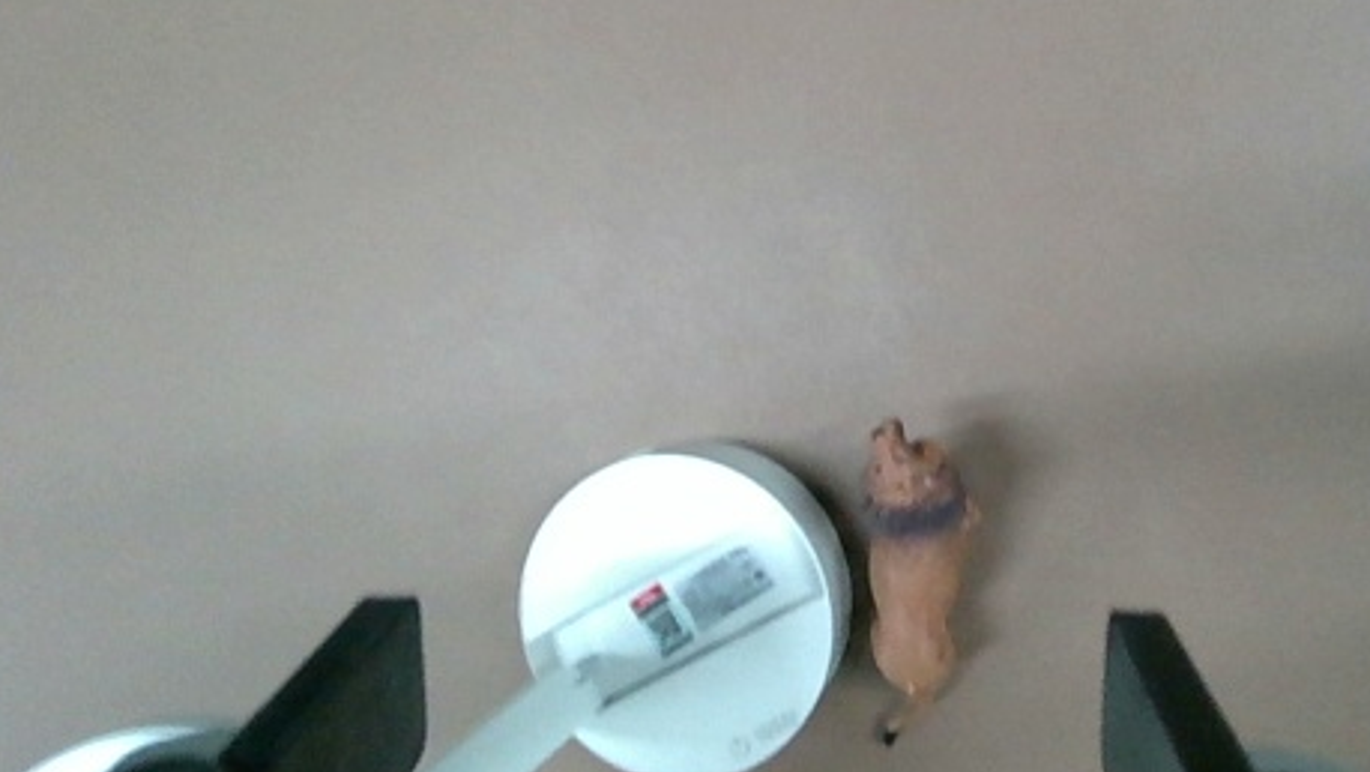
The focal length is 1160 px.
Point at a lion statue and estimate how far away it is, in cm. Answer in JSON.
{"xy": [919, 587], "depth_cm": 37.9}
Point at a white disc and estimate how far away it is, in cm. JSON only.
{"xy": [686, 617], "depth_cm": 42.4}
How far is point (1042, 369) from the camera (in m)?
0.425
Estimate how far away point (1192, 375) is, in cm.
41.5
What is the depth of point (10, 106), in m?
0.509
